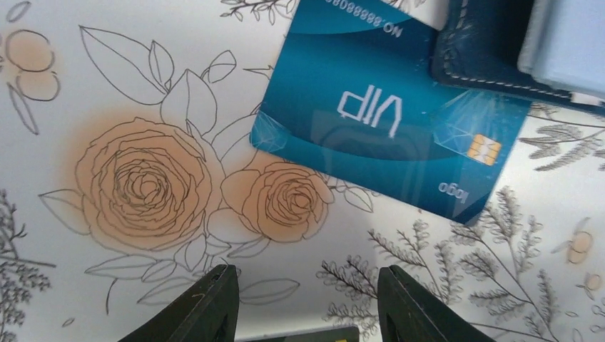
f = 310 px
Operator: In the eye-in-hand camera, how far vertically is the teal-blue credit card at pixel (389, 117) from the gripper's approach line? Tell me briefly.
Robot: 4.5 centimetres up relative to the gripper axis.
Operator: How far must I push the gripper forward so the fingertips line up with the teal-blue credit card at pixel (389, 117)? Tell me briefly.
Robot: 2.4 centimetres.
Operator: Does the teal-blue credit card at pixel (389, 117) appear on the right-hand side relative to the gripper?
Robot: yes
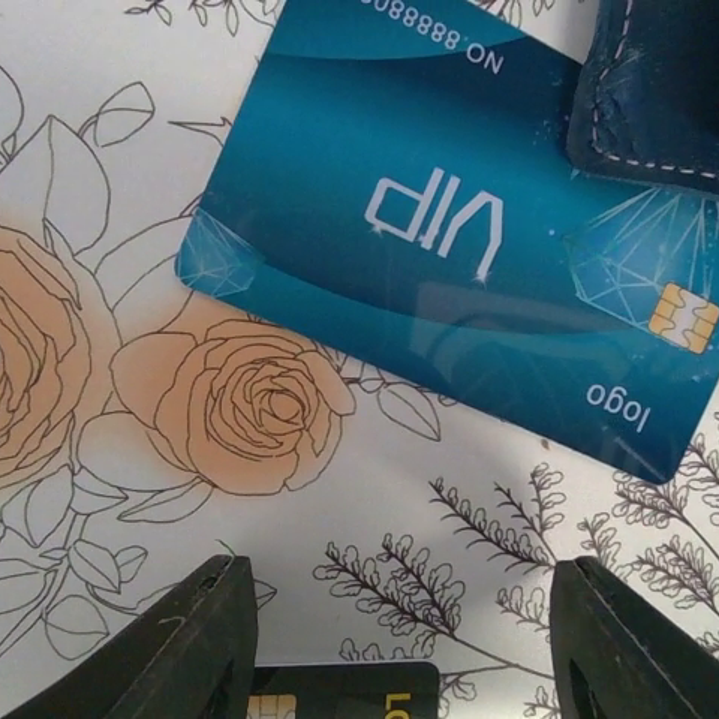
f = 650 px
Operator: In the eye-in-hand camera, how far vertically is the teal card at pixel (460, 255) from the gripper's approach line? Tell me briefly.
Robot: 4.4 centimetres up relative to the gripper axis.
Operator: How far must I push the gripper forward so the fingertips line up with the teal card at pixel (460, 255)? Tell me briefly.
Robot: 2.3 centimetres.
